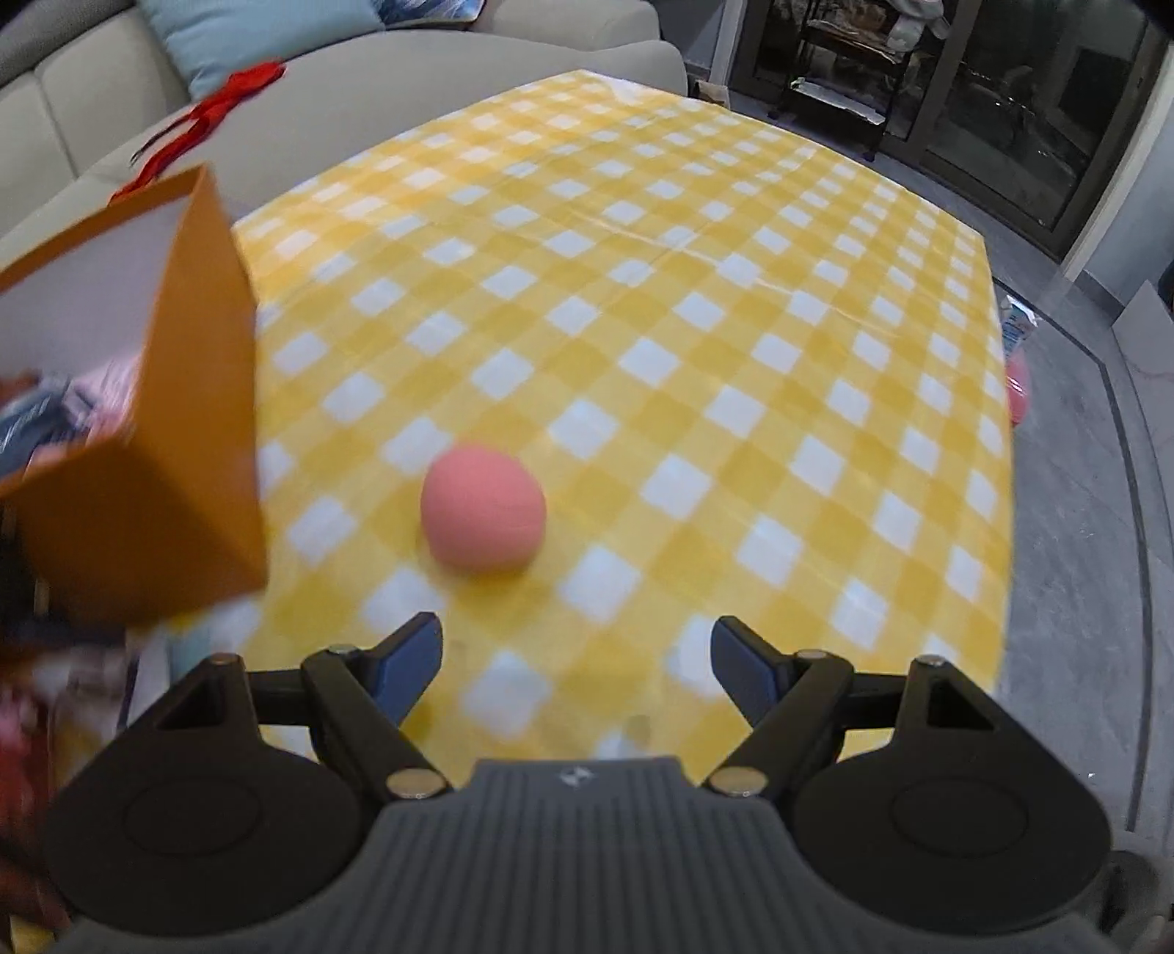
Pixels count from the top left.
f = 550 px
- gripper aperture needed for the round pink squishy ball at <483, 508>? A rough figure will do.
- 50 millimetres
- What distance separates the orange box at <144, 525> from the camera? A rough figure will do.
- 147 millimetres
